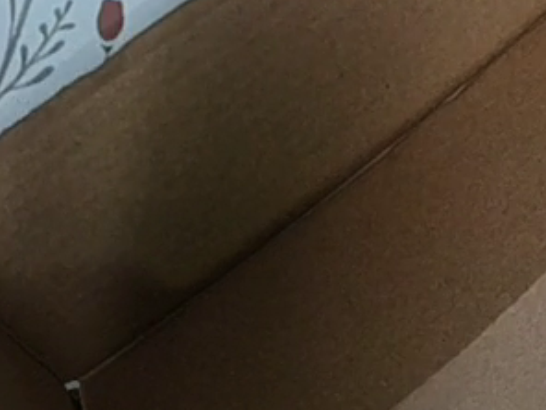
Query: Is pixel <130, 85> more distant from the camera than 5.3 centimeters?
Result: yep
Query: How far is pixel <10, 409> from me, looking through this camera?
Result: The z-distance from the camera to pixel <10, 409> is 10.2 centimeters.
Query: I need to know which of pixel <251, 361> and pixel <412, 157> is farther from the camera.
Result: For pixel <251, 361> versus pixel <412, 157>, the deeper object is pixel <412, 157>.
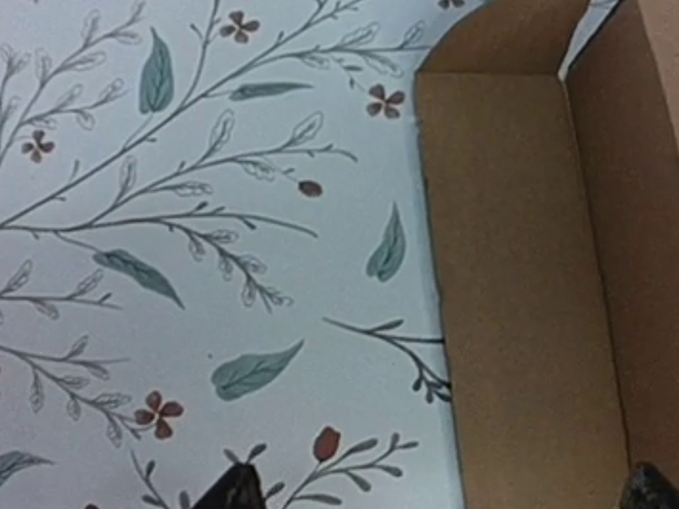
Query: Is pixel <62, 83> more distant from the camera than 10 centimeters?
Result: yep
Query: How far is pixel <498, 441> from me, looking through this camera?
Result: The z-distance from the camera to pixel <498, 441> is 20.4 centimeters.
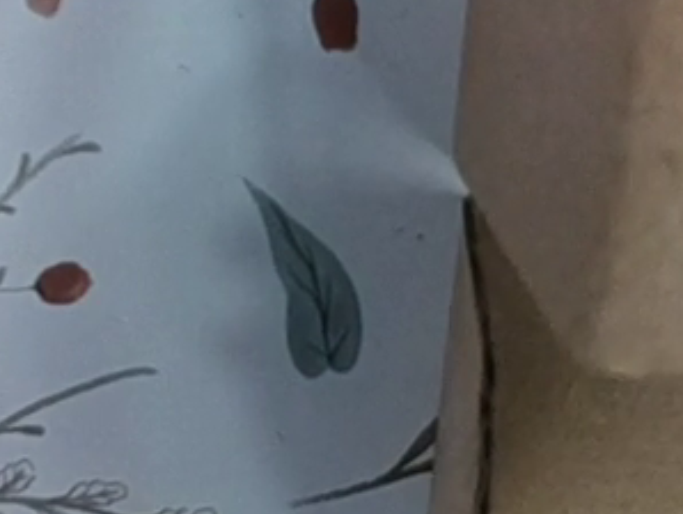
Query: Is pixel <466, 271> more distant from the camera than 4 centimeters?
Result: yep
Query: How far is pixel <477, 398> from me, looking through this camera?
Result: The z-distance from the camera to pixel <477, 398> is 9.9 centimeters.
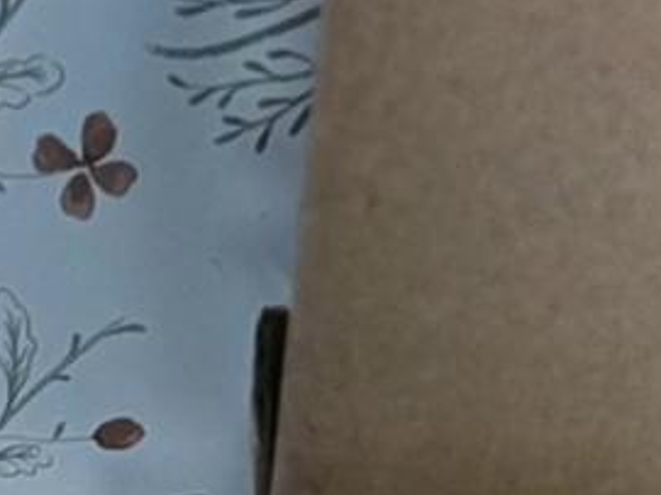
Query: Is pixel <291, 108> more distant from the camera than 6 centimeters?
Result: yep
Query: How far is pixel <81, 227> from me, looking through this camera?
Result: The z-distance from the camera to pixel <81, 227> is 11.2 centimeters.
